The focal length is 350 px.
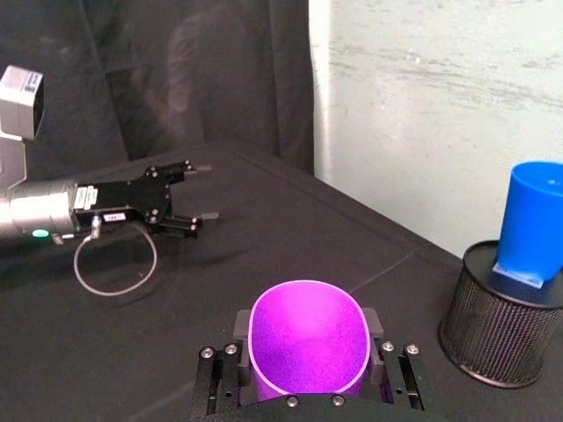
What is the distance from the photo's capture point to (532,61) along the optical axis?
1.759 ft

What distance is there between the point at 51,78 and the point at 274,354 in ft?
2.374

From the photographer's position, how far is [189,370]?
32.6cm

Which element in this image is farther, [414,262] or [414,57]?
[414,57]

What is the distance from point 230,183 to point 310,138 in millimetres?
412

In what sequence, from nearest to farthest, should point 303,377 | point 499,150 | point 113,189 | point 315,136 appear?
1. point 303,377
2. point 113,189
3. point 499,150
4. point 315,136

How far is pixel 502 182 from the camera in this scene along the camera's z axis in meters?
0.634

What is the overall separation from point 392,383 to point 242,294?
298 mm

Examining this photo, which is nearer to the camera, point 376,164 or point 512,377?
point 512,377

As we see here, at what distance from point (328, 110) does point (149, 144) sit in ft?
1.689

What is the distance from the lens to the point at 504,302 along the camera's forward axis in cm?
26.1

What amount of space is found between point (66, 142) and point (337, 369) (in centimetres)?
74.9

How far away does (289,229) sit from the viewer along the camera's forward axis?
1.726ft

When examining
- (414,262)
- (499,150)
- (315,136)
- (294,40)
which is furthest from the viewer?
(315,136)

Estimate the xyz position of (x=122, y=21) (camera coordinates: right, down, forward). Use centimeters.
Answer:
(-31.8, -38.3, 69.0)

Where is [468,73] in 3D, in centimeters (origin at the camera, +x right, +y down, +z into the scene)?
(34.3, -25.3, 62.8)

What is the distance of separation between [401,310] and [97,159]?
27.14 inches

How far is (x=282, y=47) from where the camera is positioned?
0.838 meters

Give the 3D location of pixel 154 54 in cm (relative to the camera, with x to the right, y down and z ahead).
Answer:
(-27.3, -33.9, 74.3)

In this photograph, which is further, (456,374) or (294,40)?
(294,40)

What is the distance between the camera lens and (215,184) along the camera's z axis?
673 millimetres

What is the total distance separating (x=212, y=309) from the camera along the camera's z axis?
393 mm

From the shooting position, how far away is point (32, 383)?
321mm
